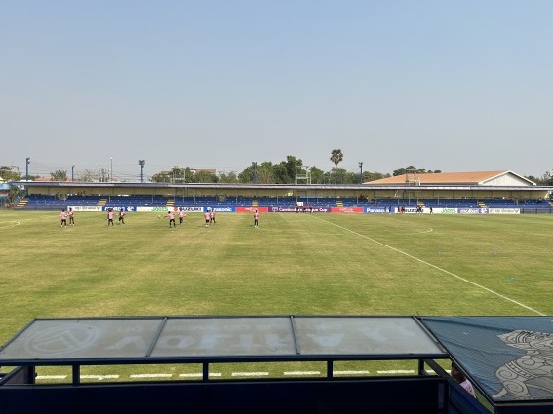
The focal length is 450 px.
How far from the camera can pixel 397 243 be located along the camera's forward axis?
3252cm

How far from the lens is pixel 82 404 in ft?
17.0

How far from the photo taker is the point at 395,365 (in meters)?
10.1

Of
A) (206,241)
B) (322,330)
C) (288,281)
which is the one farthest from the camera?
(206,241)

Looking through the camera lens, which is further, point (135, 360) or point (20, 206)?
point (20, 206)

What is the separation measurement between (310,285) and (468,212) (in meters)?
68.3

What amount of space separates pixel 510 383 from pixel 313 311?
31.4 feet

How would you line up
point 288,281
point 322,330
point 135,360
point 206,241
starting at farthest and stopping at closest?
point 206,241 > point 288,281 > point 322,330 > point 135,360

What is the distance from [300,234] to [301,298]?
877 inches

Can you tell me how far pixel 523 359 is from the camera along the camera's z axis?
527 centimetres

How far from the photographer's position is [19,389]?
5.11 m

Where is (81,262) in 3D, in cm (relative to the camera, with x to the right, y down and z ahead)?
(-1005, 287, 2291)

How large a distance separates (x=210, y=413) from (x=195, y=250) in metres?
22.5

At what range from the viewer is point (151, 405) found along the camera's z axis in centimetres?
523

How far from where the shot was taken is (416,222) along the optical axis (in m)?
53.7

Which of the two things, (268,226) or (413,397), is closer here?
(413,397)

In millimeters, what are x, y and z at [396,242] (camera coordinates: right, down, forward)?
(8885, 2613, 33118)

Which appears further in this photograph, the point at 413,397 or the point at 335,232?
the point at 335,232

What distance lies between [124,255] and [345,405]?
72.0 feet

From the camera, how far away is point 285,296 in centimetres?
1603

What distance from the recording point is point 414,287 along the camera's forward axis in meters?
17.8

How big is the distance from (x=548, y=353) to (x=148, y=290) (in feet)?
46.3

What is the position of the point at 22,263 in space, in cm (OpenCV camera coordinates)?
(-1279, 286, 2239)
